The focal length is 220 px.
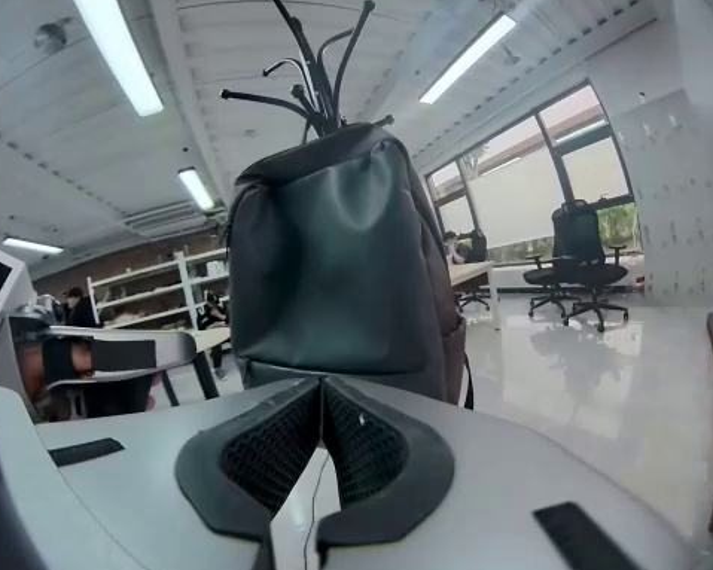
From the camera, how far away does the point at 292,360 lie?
240 mm

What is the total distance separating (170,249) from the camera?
3259 mm

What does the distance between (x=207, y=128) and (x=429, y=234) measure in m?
2.67

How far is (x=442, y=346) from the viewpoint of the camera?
0.21 metres

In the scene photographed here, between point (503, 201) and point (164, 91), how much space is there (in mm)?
4459

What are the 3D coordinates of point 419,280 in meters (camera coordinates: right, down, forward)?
(0.058, -0.004, 0.206)

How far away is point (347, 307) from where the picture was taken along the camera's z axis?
0.23 m

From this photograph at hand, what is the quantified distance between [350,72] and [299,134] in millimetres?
1067

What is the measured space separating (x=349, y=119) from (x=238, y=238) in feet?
9.59

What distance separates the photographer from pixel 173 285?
3105 mm

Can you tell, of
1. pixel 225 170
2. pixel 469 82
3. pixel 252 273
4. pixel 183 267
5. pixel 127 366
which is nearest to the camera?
pixel 127 366

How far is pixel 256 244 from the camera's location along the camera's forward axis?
0.26m

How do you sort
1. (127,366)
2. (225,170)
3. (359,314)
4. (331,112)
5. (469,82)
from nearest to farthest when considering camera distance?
1. (127,366)
2. (359,314)
3. (331,112)
4. (469,82)
5. (225,170)

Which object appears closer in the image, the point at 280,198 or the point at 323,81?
the point at 280,198

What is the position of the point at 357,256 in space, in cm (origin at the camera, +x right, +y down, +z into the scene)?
(0.2, -2.8, 21.9)

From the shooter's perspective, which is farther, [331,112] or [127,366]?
[331,112]

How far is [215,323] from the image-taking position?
2.70 metres

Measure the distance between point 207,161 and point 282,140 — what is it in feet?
3.20

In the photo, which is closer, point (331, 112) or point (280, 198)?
point (280, 198)

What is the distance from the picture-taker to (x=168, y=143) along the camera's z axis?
1604mm

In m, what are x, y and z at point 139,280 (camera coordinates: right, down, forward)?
(-3.803, -0.015, 2.871)

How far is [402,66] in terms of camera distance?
1555 mm

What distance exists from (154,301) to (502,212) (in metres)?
6.07
